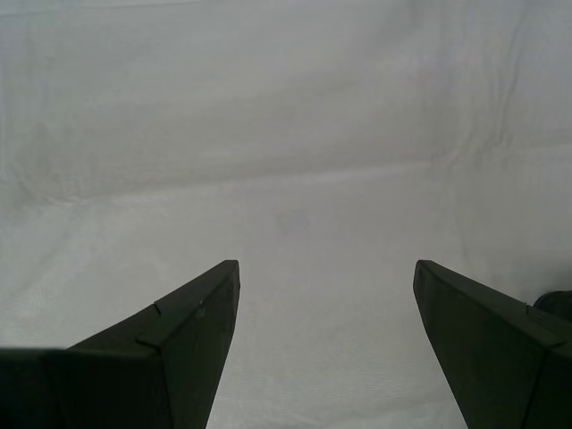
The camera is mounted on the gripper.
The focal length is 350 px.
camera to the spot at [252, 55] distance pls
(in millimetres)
291
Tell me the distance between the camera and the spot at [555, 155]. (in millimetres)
279
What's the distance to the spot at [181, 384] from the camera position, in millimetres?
65
